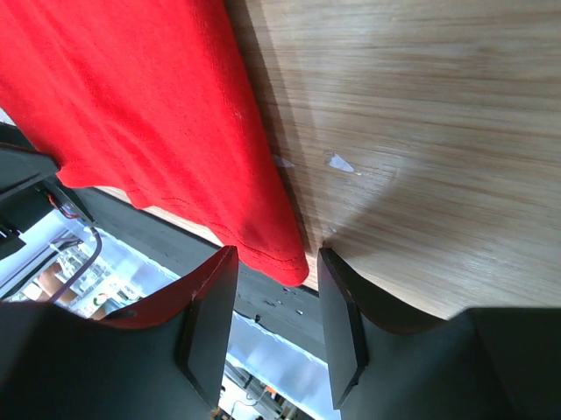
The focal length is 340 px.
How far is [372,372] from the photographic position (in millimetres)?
62

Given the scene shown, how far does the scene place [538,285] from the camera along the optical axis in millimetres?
91

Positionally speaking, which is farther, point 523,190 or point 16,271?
point 16,271

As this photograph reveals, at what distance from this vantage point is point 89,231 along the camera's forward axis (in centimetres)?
46.8

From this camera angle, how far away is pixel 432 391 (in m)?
0.045

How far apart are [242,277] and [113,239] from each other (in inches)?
11.20

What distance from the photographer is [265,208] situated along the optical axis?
12.5 cm

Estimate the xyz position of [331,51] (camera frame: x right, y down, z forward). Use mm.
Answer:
(11, -36, 77)

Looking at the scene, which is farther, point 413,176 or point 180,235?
point 180,235

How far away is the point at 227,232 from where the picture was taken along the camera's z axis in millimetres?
165

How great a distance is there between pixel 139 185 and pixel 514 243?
187 millimetres

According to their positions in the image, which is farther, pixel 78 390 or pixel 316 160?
pixel 316 160

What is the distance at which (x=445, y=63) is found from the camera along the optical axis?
0.065 metres

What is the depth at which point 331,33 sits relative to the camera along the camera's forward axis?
0.074m

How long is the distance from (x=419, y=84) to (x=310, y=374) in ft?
0.864

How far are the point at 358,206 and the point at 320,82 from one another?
0.145 ft

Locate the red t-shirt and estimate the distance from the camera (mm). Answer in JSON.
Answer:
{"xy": [149, 105], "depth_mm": 130}

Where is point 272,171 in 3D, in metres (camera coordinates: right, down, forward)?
(-0.003, -0.013, 0.116)
